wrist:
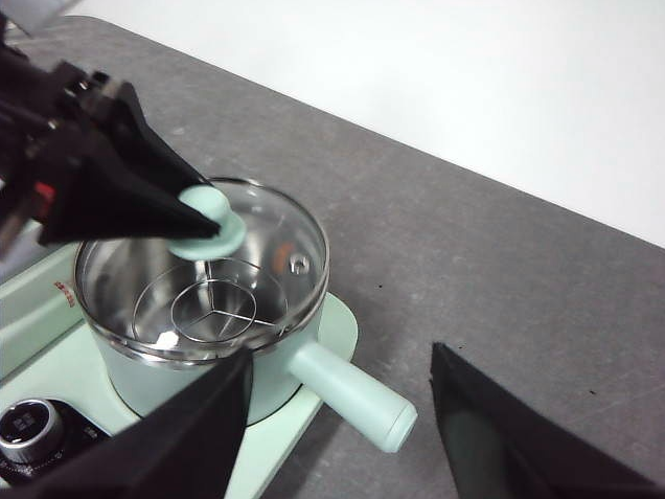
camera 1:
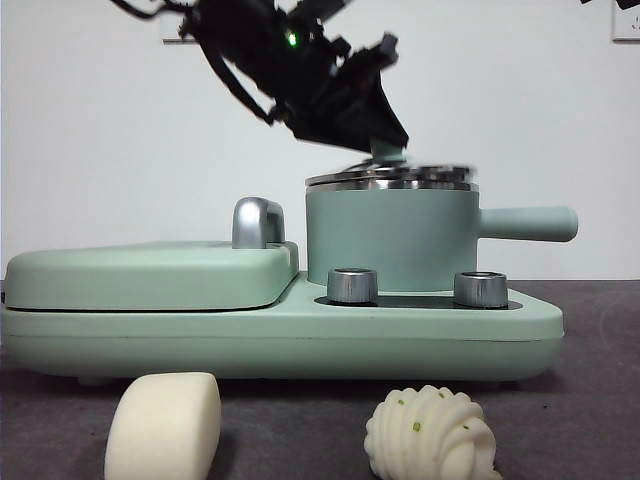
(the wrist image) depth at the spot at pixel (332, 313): 0.417 m.
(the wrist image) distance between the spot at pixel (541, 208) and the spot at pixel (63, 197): 0.610 m.
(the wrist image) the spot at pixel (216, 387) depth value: 0.097 m.
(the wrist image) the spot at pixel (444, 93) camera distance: 0.667 m.
